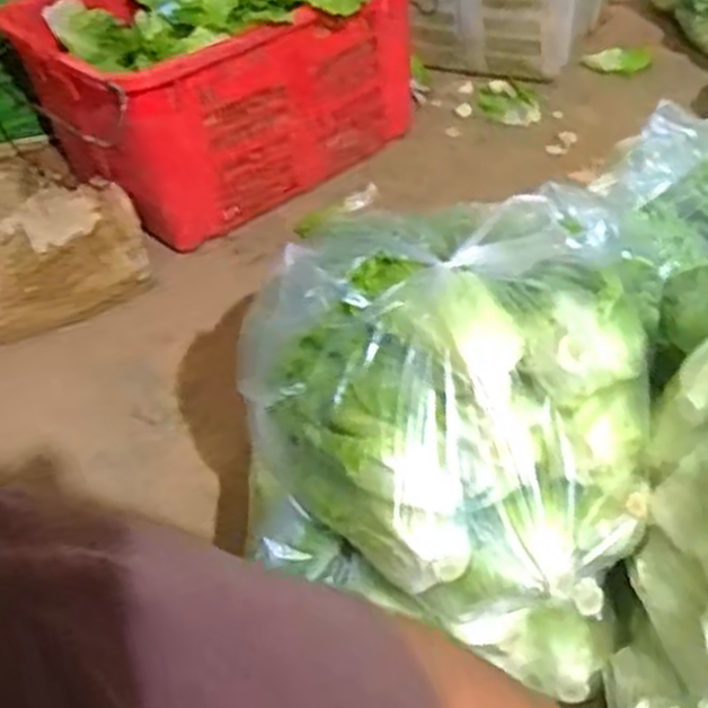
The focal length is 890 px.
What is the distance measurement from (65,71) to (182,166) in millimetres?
238

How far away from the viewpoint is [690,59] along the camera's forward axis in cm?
196.3

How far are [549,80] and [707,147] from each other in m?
1.167

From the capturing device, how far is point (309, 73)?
1588mm

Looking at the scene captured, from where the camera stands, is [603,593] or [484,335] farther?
[603,593]

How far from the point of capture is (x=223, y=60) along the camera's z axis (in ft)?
4.884

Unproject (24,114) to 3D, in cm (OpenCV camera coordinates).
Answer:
(-61.1, -45.0, 175.3)

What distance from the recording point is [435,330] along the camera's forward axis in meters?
0.795

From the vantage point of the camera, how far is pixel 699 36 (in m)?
1.955

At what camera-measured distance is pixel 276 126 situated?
1.625m

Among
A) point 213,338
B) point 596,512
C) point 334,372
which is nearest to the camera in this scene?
point 596,512

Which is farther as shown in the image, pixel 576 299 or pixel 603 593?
pixel 603 593

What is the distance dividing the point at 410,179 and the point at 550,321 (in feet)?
3.590

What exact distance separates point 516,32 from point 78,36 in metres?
0.912

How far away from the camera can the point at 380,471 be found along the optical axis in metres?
0.779

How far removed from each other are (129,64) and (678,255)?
3.642 ft

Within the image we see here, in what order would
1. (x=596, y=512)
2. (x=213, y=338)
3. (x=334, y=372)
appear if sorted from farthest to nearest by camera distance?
(x=213, y=338) > (x=334, y=372) > (x=596, y=512)

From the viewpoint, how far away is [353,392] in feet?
2.705

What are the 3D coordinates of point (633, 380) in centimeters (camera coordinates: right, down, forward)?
(25.6, 2.4, 79.4)

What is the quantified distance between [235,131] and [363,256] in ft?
2.623

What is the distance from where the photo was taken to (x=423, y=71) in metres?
2.139

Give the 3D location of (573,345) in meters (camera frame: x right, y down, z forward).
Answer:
(0.191, -0.007, 0.757)
